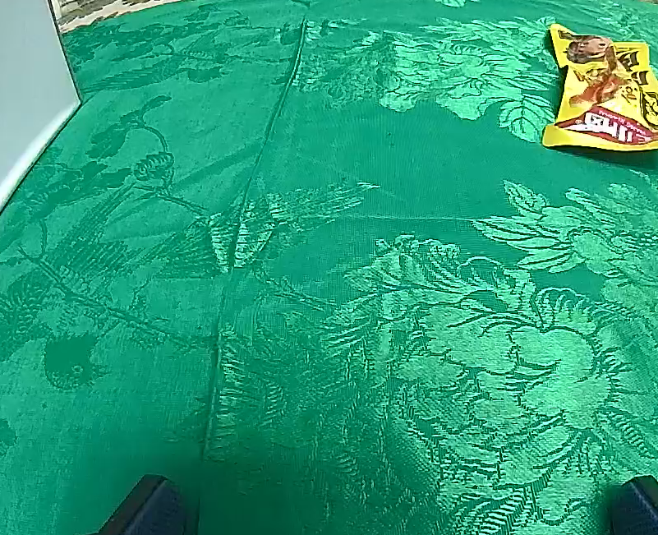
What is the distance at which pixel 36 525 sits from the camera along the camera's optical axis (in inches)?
4.23

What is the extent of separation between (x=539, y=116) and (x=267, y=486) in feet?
0.644

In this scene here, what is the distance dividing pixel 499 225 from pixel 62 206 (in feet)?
0.598

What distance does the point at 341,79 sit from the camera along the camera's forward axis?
0.825ft

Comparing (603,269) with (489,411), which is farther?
(603,269)

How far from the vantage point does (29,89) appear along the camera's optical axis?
8.97 inches

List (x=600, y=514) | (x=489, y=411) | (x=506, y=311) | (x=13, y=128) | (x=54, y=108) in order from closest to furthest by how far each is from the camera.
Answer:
(x=600, y=514) → (x=489, y=411) → (x=506, y=311) → (x=13, y=128) → (x=54, y=108)

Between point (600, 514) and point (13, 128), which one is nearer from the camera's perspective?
point (600, 514)

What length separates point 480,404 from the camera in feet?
0.395

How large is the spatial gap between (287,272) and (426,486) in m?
0.079

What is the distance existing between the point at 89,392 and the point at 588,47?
294 mm

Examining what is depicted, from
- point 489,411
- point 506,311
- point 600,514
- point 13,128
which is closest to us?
point 600,514

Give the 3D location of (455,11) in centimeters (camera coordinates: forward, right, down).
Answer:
(32.2, 8.4, -18.7)

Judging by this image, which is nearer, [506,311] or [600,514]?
[600,514]

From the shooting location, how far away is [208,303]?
15.4cm

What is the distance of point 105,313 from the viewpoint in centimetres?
15.7

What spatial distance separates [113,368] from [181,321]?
0.026m

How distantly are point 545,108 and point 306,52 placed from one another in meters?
0.141

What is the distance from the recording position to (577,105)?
205mm

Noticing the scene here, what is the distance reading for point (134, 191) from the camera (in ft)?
0.667

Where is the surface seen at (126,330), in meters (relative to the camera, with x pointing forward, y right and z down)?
(0.150, -0.065, 0.018)

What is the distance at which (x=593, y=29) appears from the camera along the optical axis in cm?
30.2

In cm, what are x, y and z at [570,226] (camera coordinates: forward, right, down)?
(16.2, 8.3, -1.6)
